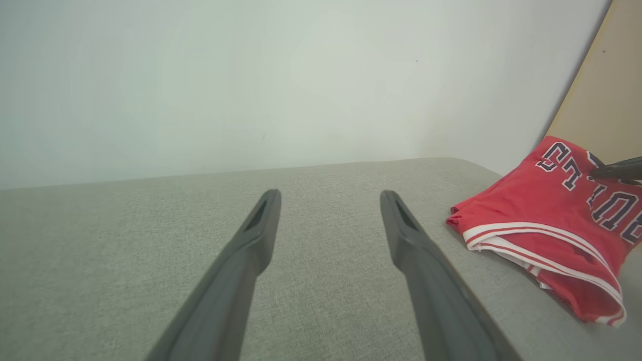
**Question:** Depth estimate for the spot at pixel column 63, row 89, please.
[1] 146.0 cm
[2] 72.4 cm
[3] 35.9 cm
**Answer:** 3

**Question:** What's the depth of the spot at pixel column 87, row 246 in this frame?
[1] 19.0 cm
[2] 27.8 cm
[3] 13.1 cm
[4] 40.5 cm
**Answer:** 1

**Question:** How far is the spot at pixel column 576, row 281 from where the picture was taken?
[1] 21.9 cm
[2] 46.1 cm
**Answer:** 1

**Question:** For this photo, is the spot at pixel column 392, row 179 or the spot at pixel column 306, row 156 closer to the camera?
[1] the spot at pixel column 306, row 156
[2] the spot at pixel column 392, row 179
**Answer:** 2

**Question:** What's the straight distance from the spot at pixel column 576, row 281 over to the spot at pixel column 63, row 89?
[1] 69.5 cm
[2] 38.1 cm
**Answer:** 1

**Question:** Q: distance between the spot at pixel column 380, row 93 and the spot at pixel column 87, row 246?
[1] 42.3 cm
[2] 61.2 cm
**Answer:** 2

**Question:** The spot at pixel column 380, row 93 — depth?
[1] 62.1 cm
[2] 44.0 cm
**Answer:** 1

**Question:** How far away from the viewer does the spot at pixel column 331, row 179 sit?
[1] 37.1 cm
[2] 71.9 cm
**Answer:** 1

